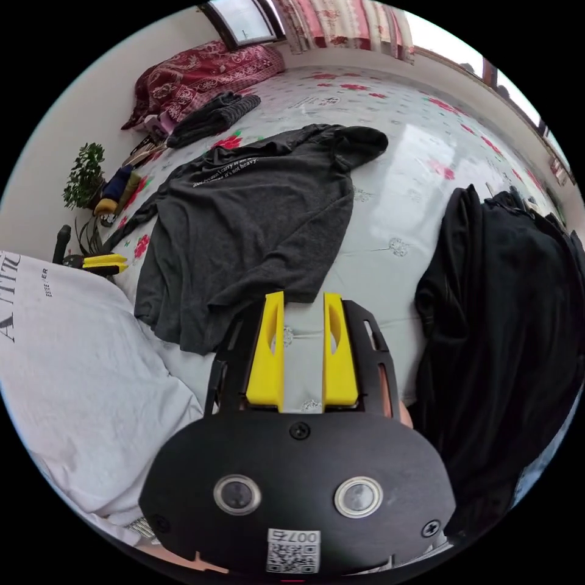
Query: How much distance separates the camera from the spot at pixel 236,217? Give it in cm.
Result: approx. 35.7 cm
Query: Find the depth of the spot at pixel 184,162. Give it in cm.
Result: approx. 50.8 cm
Query: how far away is the spot at pixel 384,303 from the camera in this shot
Give it in cm.
Result: approx. 27.4 cm
Query: Camera-to-spot at pixel 242,266 range? Give it in cm.
Result: approx. 32.7 cm
Query: Estimate the distance that separates the spot at pixel 269,266 and the spot at pixel 242,266. Give it in cm.
Result: approx. 5.7 cm
